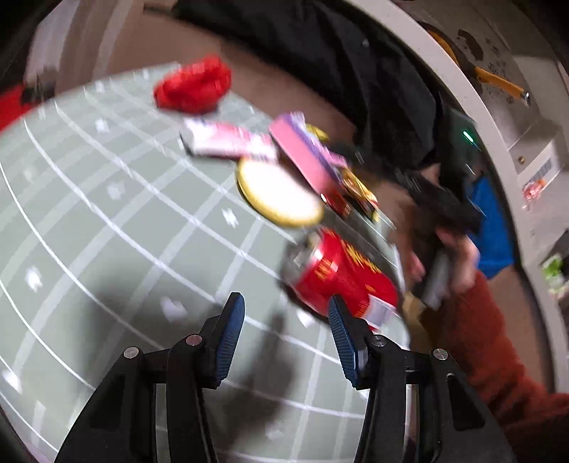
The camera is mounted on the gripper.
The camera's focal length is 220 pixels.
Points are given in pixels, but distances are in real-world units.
Question: Please compute the straight-line distance between point (x=355, y=218) and point (x=264, y=308).
Answer: around 23.6 centimeters

Question: Tell me how far into the scene point (x=264, y=308) sits, measured from the camera.
Answer: around 16.5 centimeters

Question: I want to know how far point (x=214, y=260) is from the camera.
Answer: around 16.2 centimeters

Question: Which is closer to where the photo was taken from, point (x=460, y=239) or point (x=225, y=179)?
Answer: point (x=460, y=239)

Question: Order point (x=355, y=218) and point (x=115, y=252) by distance to the camera: which is closest?
Answer: point (x=115, y=252)

Question: Estimate the distance from the camera to point (x=429, y=130).
Answer: around 28.3 centimeters

Question: Point (x=115, y=252) is how far from point (x=225, y=179)?
Answer: around 13.5 centimeters

